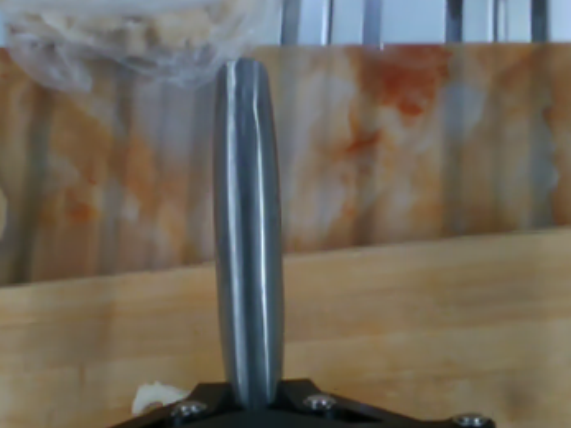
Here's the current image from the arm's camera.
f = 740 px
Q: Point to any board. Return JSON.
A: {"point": [436, 323]}
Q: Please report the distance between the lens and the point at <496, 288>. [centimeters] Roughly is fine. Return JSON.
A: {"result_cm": 32}
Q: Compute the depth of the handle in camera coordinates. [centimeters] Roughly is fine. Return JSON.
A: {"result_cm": 16}
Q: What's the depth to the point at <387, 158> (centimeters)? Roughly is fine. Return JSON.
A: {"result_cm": 36}
